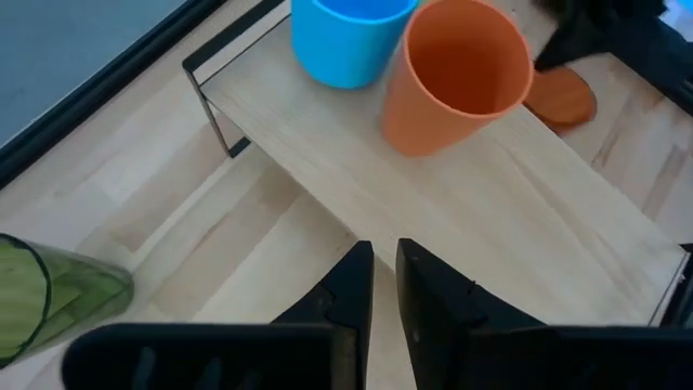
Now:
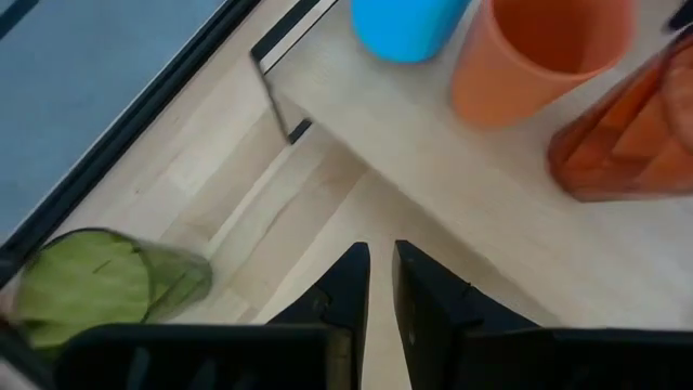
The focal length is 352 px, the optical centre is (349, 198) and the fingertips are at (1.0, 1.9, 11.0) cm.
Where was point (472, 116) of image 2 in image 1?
[399, 145]
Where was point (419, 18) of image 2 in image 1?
[350, 49]
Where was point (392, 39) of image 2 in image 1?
[326, 65]
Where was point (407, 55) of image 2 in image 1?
[341, 82]
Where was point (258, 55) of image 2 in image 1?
[190, 66]
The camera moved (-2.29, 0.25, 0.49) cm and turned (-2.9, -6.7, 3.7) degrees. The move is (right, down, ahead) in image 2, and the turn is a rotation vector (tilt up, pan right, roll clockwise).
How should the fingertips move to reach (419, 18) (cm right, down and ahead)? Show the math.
Match in image 1: (350, 49)
Lens distortion: small
Corrected for the turn = (350, 49) rotated by (2.9, 6.7, -3.7) degrees = (381, 25)
Shift in x = 381 - 419 = -38 px
Pixels from centre = 381 - 349 = 32 px
Depth = (focal length · move right - pixels from centre · move ahead) / shift = (352 · (-2.29) - 32 · 0.49) / (-38) = (-806.08 - 15.68) / (-38) = -821.76 / (-38) = 21.6 cm
Right of the camera = (x - centre x) · depth / focal length = (419 - 349) · 21.6 / 352 = 4.3 cm
Down from the camera = (y - centre y) · depth / focal length = (18 - 198) · 21.6 / 352 = -11.0 cm
Offset = (right, down, depth) - fingertips = (4.3, -11.0, 21.6) - (1.0, 1.9, 11.0) = (3.3, -12.9, 10.6) cm
Between the fingers? no
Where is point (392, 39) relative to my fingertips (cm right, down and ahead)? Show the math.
Match in image 1: (326, 65)
Lens distortion: small
Corrected for the turn = (326, 65) rotated by (2.9, 6.7, -3.7) degrees = (358, 45)
Shift in x = 358 - 392 = -34 px
Pixels from centre = 358 - 349 = 9 px
Depth = (focal length · move right - pixels from centre · move ahead) / shift = (352 · (-2.29) - 9 · 0.49) / (-34) = (-806.08 - 4.41) / (-34) = -810.49 / (-34) = 23.8 cm
Right of the camera = (x - centre x) · depth / focal length = (392 - 349) · 23.8 / 352 = 2.9 cm
Down from the camera = (y - centre y) · depth / focal length = (39 - 198) · 23.8 / 352 = -10.8 cm
Offset = (right, down, depth) - fingertips = (2.9, -10.8, 23.8) - (1.0, 1.9, 11.0) = (1.9, -12.7, 12.8) cm
Between the fingers? no
